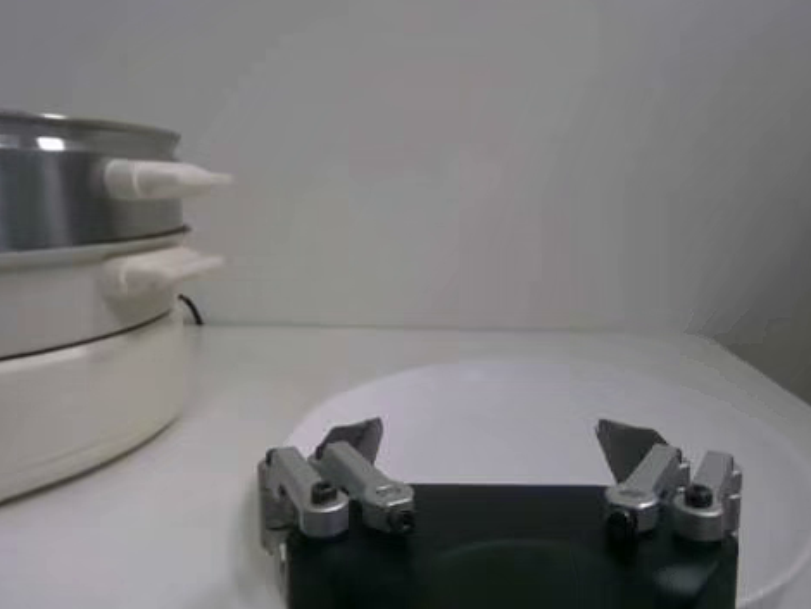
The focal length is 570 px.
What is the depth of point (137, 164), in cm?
35.3
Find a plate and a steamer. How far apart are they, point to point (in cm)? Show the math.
Plate: at (511, 401), depth: about 48.4 cm
Steamer: at (38, 304), depth: about 32.6 cm
Offset in the image plane: about 30.0 cm
Depth offset = 48.4 - 32.6 = 15.8 cm
Straight-line distance = sqrt(offset in the image plane^2 + depth offset^2) = sqrt(30.0^2 + 15.8^2) = 33.9 cm
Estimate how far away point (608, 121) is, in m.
0.692
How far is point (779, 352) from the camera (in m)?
0.768
